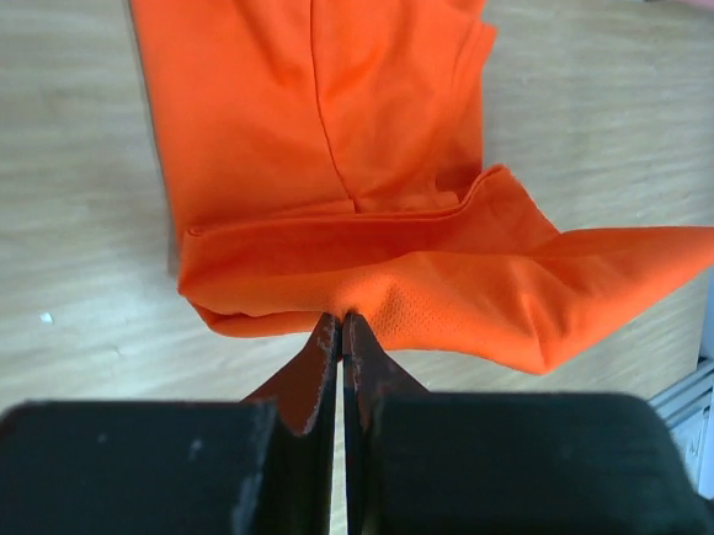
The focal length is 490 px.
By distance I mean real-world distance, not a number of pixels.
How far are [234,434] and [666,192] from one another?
0.60 metres

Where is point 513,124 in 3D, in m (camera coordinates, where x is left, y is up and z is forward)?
(-0.121, 0.110, 0.371)

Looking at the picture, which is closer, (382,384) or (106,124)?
(382,384)

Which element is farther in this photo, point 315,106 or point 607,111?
point 607,111

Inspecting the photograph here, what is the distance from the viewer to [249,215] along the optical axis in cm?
26.9

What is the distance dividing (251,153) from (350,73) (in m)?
0.08

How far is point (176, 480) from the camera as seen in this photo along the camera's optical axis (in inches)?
1.19

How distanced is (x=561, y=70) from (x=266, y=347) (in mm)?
317

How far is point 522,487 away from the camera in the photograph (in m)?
0.03

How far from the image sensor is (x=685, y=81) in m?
0.49

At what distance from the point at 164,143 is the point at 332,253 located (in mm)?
105

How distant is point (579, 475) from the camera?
31 millimetres

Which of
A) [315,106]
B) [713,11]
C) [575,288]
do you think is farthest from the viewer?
[713,11]

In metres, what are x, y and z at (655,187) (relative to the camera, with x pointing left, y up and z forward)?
(-0.310, 0.083, 0.499)

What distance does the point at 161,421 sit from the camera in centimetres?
3.3

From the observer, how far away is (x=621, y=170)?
1.505ft

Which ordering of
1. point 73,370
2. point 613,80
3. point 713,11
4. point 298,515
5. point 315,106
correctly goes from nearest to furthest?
1. point 298,515
2. point 73,370
3. point 315,106
4. point 613,80
5. point 713,11

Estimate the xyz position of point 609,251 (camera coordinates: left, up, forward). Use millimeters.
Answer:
(-117, 7, 222)

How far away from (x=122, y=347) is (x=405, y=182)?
193mm

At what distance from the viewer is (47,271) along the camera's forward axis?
0.23m

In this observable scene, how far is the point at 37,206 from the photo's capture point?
0.721 ft

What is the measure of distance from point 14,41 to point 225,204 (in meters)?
0.11

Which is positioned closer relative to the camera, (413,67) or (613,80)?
(413,67)
